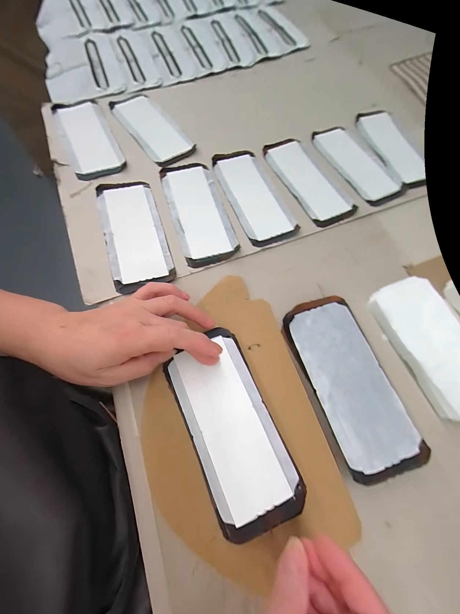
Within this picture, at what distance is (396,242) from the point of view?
32.9 centimetres

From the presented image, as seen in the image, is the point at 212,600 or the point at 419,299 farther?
the point at 419,299

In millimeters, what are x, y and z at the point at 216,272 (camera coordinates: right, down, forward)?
(-16, -41, 299)

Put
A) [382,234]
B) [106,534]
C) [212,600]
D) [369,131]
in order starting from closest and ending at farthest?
[212,600] → [106,534] → [382,234] → [369,131]

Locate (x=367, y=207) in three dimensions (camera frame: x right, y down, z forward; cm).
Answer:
(19.2, -13.9, 34.9)

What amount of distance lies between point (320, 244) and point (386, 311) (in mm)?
112

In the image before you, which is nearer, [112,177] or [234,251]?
[234,251]

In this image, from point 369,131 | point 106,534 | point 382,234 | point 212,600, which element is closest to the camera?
point 212,600

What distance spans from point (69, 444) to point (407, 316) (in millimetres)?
374

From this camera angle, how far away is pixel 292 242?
32.4 cm

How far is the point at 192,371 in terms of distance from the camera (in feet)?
0.791

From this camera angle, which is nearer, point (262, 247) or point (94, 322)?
point (94, 322)

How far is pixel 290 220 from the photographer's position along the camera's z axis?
332 millimetres

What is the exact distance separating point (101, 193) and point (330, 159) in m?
0.338

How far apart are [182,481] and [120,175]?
374 millimetres

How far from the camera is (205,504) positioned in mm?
216

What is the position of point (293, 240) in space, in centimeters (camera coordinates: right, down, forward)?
(8.2, -8.6, 32.4)

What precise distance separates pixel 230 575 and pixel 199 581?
2.4cm

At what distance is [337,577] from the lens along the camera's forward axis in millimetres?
147

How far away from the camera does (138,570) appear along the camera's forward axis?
0.299 meters

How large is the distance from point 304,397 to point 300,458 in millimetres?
54

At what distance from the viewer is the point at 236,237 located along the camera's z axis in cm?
31.9

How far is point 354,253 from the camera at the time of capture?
32.1 centimetres
